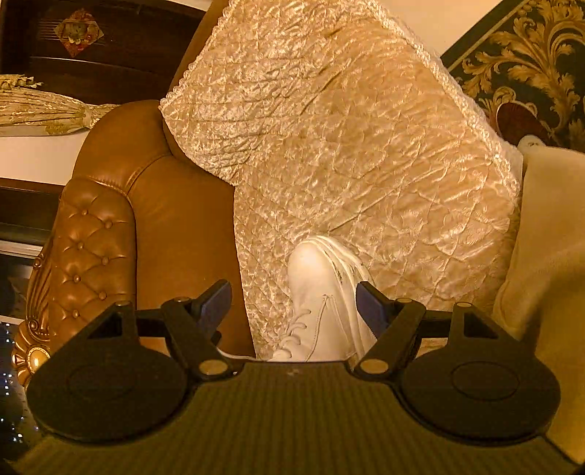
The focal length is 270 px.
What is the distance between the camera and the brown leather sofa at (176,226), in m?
0.619 meters

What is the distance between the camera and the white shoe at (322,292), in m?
0.289 meters

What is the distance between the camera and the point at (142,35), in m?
1.265 meters

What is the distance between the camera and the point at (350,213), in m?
0.347 meters

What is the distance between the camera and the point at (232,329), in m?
0.551 meters

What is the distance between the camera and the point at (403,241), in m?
0.285 meters

